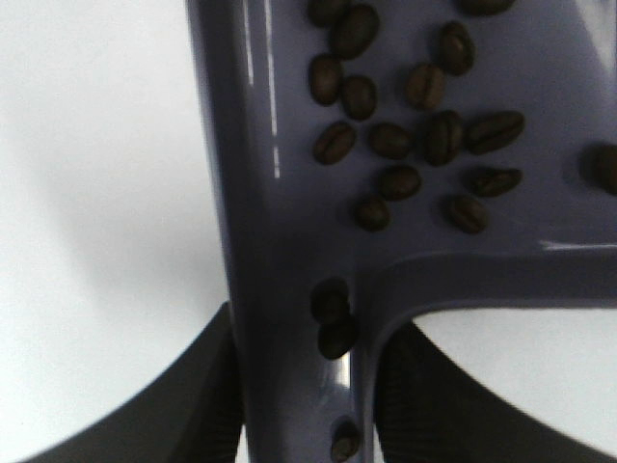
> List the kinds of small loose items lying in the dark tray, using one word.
Beans
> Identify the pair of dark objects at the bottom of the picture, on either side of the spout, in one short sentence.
They are the black fingers of a gripper.
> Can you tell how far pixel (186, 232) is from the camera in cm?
13.4 cm
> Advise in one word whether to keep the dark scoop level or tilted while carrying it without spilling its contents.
Level
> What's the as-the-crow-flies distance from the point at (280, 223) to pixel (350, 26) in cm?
5.0 cm
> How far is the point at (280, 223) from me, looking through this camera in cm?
12.3 cm
